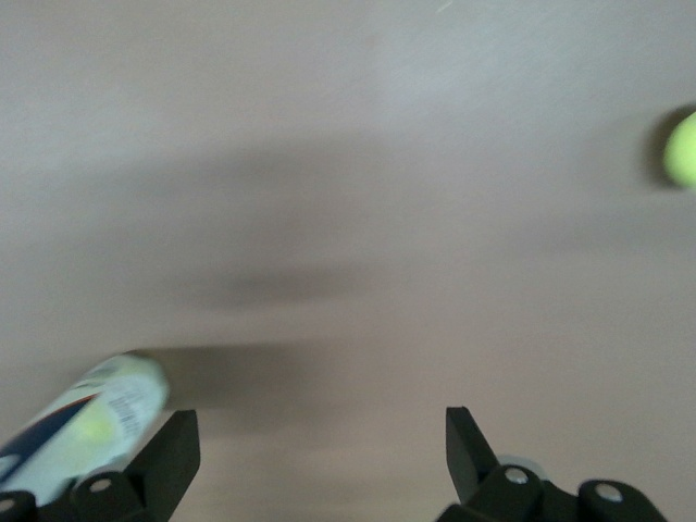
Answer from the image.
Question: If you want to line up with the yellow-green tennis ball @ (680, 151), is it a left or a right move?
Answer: With the gripper as reference, the yellow-green tennis ball @ (680, 151) sits to the right.

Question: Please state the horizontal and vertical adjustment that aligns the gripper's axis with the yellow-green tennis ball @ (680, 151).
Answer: In gripper coordinates, pointing the fingers straight at the yellow-green tennis ball @ (680, 151) calls for a shift of 26.7 cm to the right and 12.6 cm up.

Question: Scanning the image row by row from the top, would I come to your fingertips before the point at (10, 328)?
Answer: No.

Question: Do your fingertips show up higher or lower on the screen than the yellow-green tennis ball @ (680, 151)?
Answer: In the picture, the fingertips appear lower than the yellow-green tennis ball @ (680, 151).

